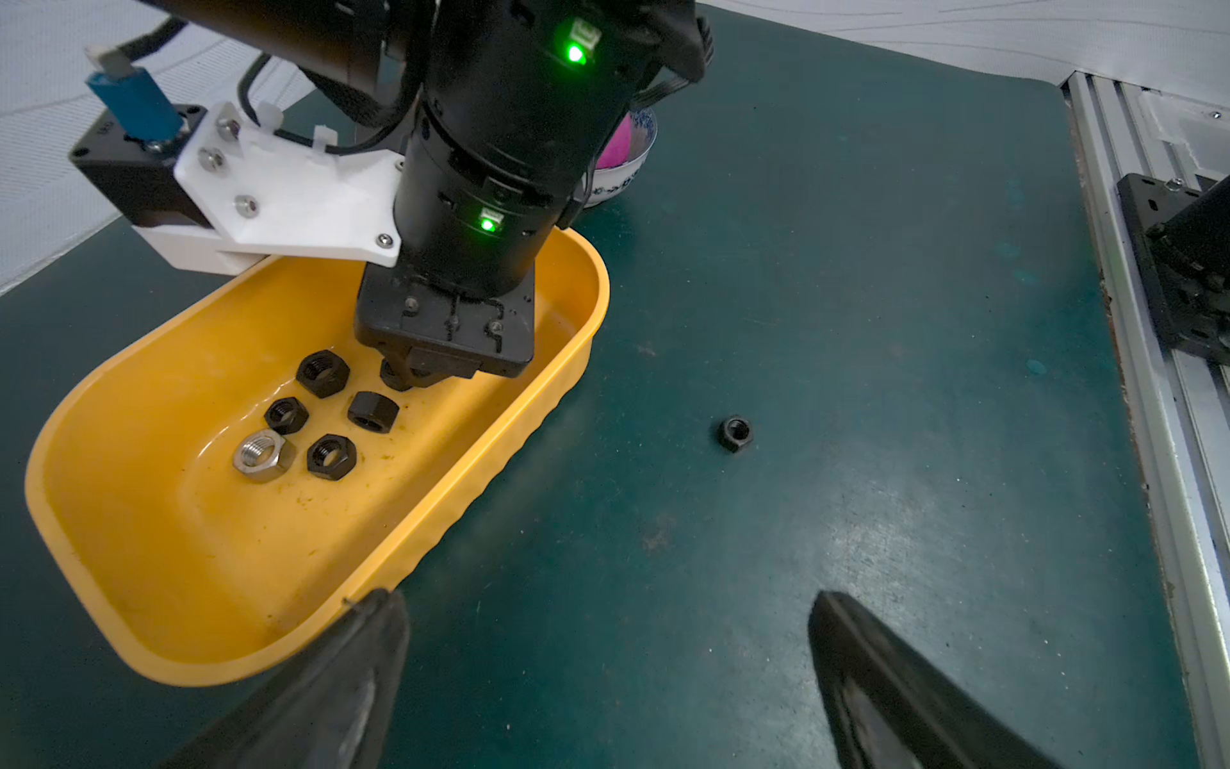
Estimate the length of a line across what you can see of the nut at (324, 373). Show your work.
Actual span ≈ 2.9 cm
Endpoints: (306, 357), (341, 389)
Apparent span = √((341 − 306)² + (389 − 357)²) = 47 px
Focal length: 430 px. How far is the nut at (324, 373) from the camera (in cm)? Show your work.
Depth = focal length × actual span ÷ apparent span = 430 × 2.9 ÷ 47 = 26.5 cm
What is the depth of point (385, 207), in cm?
15.4
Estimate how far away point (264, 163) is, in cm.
14.0
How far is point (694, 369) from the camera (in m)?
0.282
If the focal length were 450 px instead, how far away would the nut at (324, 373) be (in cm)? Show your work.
Depth = focal length × actual span ÷ apparent span = 450 × 2.9 ÷ 47 = 27.8 cm
